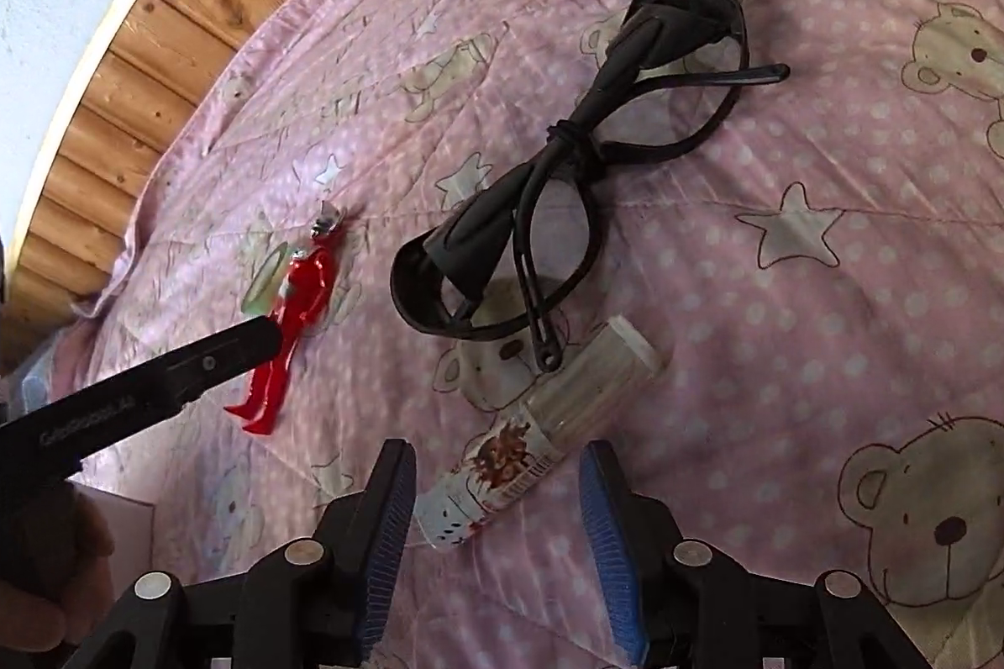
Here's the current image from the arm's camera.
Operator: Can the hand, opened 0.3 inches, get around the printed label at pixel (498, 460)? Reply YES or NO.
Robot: NO
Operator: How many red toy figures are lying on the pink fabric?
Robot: There is one red toy figure.
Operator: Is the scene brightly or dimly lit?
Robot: It is fairly dimly lit, with a brighter patch at the top left.
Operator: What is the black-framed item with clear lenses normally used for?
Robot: Wearing over the eyes
